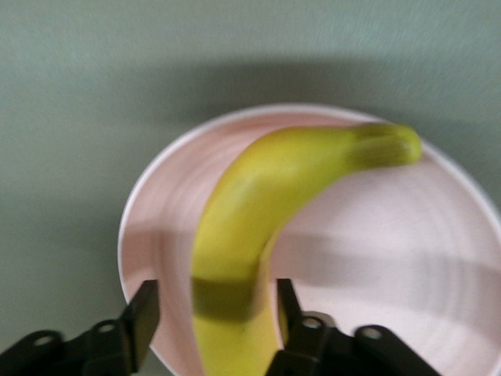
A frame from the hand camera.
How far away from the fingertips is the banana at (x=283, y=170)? 7.8 centimeters
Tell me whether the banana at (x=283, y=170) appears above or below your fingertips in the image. above
